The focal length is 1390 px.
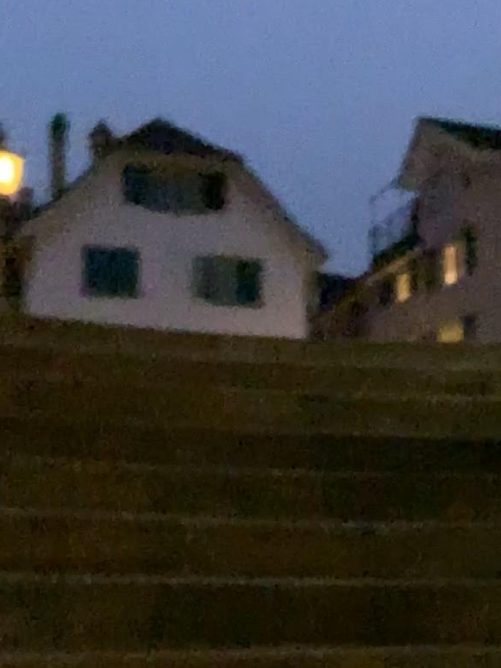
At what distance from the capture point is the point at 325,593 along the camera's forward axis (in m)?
3.63

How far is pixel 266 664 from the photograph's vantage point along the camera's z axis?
3227mm

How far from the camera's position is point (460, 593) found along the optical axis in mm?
3660

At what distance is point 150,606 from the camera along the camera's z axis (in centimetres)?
345

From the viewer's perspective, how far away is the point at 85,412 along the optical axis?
4.68m

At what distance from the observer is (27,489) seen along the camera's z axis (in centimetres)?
402
